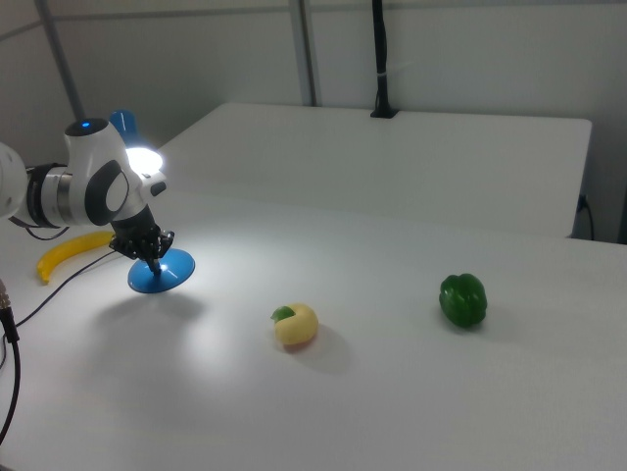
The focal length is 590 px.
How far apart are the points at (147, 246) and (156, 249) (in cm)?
3.7
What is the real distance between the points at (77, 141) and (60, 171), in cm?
5.4
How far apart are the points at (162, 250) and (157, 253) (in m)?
0.018
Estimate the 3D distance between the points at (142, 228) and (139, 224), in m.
0.012
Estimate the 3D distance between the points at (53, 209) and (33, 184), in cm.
5.0
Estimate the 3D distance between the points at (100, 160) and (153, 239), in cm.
23.7
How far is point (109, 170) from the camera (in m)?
0.954
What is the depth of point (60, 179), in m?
0.928
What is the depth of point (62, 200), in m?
0.919
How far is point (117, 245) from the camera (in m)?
1.161
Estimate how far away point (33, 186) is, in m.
0.929
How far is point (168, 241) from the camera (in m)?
1.147
